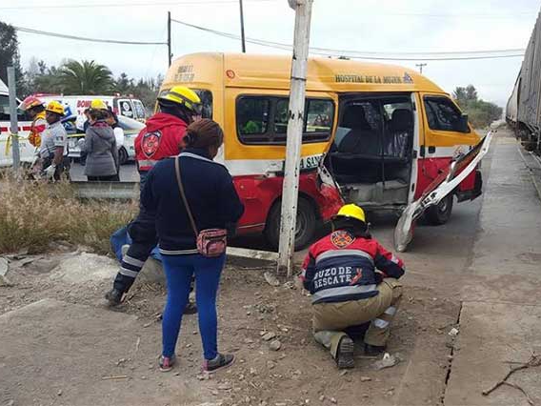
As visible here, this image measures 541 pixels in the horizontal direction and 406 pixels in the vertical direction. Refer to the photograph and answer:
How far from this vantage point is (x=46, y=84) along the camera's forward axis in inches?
1616

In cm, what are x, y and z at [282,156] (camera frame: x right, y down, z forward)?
(13, -51, 607)

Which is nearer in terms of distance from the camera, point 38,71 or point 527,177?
point 527,177

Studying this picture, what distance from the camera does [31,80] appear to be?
44.7 metres

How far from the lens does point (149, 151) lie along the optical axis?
4555 mm

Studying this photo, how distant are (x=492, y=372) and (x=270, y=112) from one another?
3580 mm

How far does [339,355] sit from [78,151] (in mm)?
13184

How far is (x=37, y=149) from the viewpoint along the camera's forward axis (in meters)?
8.18

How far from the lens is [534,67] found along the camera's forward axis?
1258 cm

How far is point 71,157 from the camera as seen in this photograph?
15.5m

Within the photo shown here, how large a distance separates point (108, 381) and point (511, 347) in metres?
2.69

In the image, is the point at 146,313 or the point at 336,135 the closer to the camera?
the point at 146,313

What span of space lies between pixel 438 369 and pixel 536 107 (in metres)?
8.29

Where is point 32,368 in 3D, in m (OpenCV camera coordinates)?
(-1.51, 1.05, 3.54)

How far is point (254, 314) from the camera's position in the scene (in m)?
4.48

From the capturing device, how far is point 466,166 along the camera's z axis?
7.01m

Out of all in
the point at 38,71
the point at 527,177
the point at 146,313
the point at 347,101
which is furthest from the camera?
the point at 38,71

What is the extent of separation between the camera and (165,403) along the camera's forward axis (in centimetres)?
317

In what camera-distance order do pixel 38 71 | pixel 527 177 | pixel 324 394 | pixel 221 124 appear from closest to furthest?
1. pixel 324 394
2. pixel 221 124
3. pixel 527 177
4. pixel 38 71

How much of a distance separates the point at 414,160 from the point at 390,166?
42 centimetres

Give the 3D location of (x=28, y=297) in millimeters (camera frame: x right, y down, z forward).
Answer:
(-2059, 805, 4725)

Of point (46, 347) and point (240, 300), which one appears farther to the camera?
point (240, 300)

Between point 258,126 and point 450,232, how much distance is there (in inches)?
130
